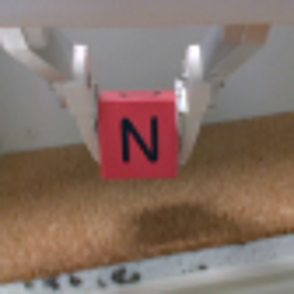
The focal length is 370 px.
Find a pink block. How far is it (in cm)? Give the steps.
Location: (138, 134)
Edge pixels: (138, 92), (138, 176)
Apparent span = 176 - 92 = 84 px
True span ≈ 4.0 cm
Depth = focal length * true span / apparent span = 370 * 4.0 / 84 = 17.6 cm
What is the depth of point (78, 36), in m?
0.40
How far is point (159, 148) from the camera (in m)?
0.17
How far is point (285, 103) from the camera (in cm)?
45.4
